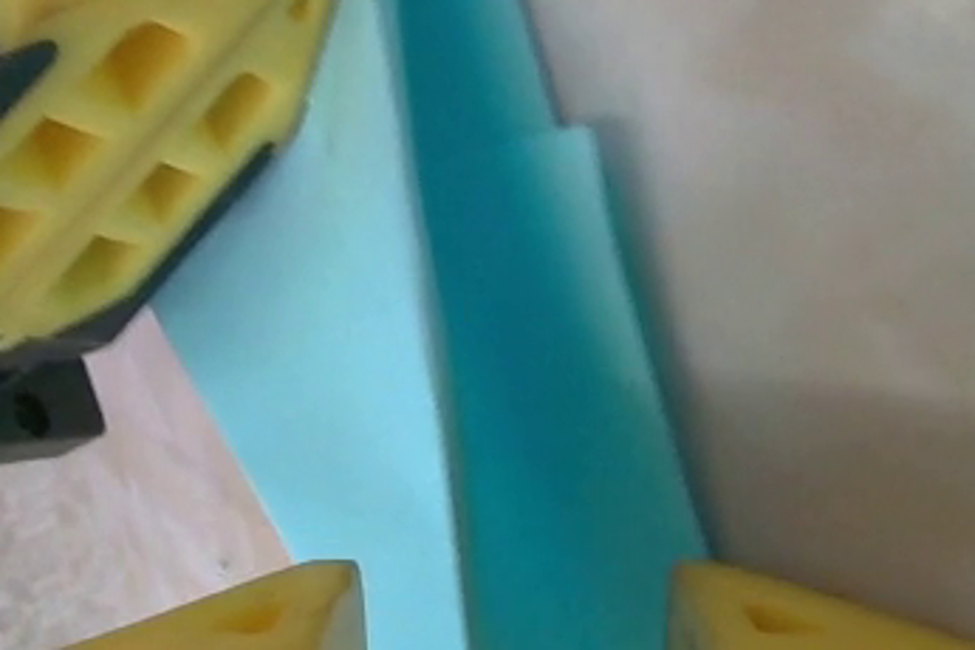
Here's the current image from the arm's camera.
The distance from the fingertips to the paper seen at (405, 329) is 4.1cm.
